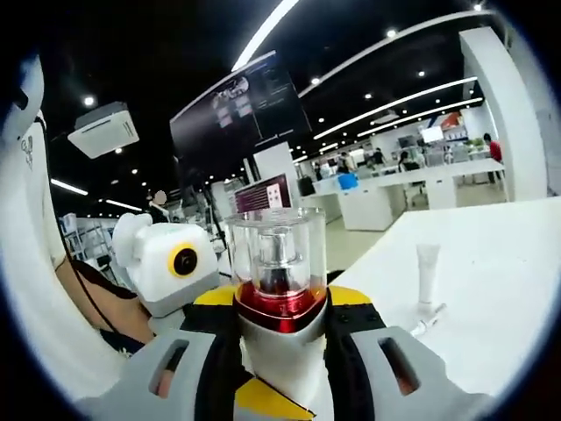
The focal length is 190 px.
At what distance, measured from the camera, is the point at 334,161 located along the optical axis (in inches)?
188.47

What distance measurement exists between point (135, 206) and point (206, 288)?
211.19 inches

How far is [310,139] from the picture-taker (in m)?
4.906

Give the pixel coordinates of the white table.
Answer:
(500,289)

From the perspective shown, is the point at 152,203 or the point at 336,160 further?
the point at 336,160

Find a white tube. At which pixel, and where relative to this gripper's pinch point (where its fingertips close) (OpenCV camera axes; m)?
(427,276), offset (0.301, 0.095, 0.160)

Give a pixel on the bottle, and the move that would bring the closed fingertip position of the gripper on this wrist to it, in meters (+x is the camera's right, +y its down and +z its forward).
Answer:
[276,263], offset (-0.014, -0.031, -0.051)

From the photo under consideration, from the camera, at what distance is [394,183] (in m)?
2.253

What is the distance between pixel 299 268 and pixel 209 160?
2.342ft

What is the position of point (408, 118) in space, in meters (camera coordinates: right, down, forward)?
(3.794, -2.641, 4.135)

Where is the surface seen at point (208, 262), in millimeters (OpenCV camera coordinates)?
(-59, 44, 135)

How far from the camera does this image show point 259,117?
0.575m

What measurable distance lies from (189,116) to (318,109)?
3.884m

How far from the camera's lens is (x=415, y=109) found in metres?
3.883

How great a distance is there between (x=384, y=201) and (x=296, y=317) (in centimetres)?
292.5

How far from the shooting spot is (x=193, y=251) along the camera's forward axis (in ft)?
0.404

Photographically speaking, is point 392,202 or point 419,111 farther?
point 419,111

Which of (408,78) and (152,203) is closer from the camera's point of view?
(152,203)

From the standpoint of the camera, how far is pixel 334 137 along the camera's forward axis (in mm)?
4863

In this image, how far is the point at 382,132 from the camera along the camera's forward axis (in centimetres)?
461.3
